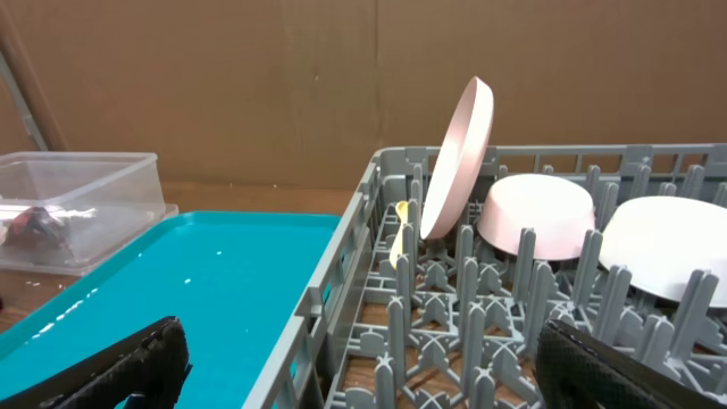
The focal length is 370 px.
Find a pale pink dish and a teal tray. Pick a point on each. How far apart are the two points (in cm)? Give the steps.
Pale pink dish: pixel (458, 175), depth ≈ 33.0 cm
Teal tray: pixel (216, 270), depth ≈ 45.4 cm
Offset in the image plane ≈ 28.7 cm
Depth offset = 45.4 - 33.0 = 12.4 cm
Distance = sqrt(offset in the image plane^2 + depth offset^2) = sqrt(28.7^2 + 12.4^2) = 31.3 cm
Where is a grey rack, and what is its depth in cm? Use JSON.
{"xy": [473, 289], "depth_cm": 29.7}
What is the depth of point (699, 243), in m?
0.281
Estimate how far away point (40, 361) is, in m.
0.339
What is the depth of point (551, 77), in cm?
51.5
